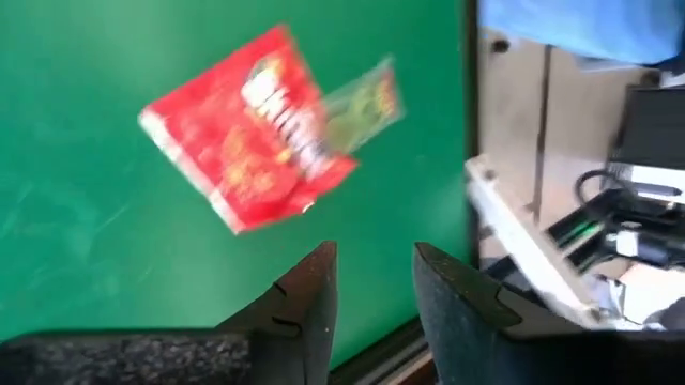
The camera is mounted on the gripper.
Q1. how do i move the hand so it points straight at the red packet, left/right and up/down
1. left by 6.0 cm, up by 3.1 cm
2. right by 6.0 cm, up by 3.1 cm
3. right by 6.0 cm, down by 3.1 cm
4. left by 6.0 cm, down by 3.1 cm
A1. 1

Q2. How far in front of the tool tip does the red packet sit along the approach axis, ignoring sideways offset?
1. 5.9 cm
2. 10.9 cm
A2. 1

